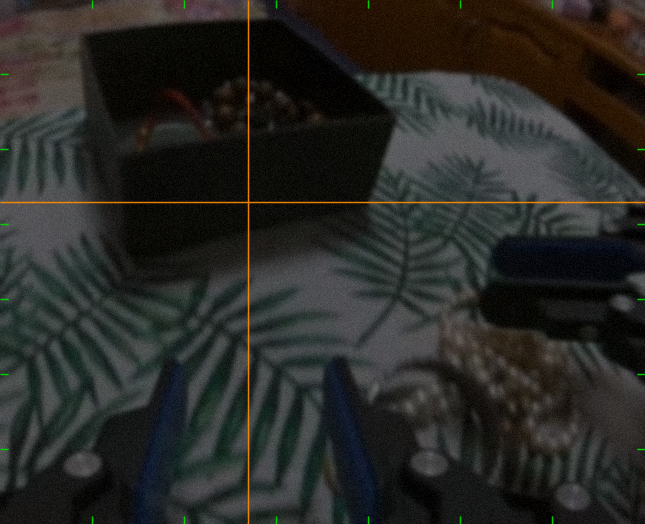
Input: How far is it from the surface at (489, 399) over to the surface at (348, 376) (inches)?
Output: around 3.6 inches
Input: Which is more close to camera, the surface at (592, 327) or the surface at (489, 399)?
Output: the surface at (592, 327)
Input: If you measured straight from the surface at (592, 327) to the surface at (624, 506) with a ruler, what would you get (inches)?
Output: around 4.3 inches
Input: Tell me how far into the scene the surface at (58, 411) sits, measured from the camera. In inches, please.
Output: around 5.8 inches
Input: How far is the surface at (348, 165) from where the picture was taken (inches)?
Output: around 8.8 inches
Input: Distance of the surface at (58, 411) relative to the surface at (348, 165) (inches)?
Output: around 6.4 inches
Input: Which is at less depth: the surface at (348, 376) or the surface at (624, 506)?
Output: the surface at (348, 376)
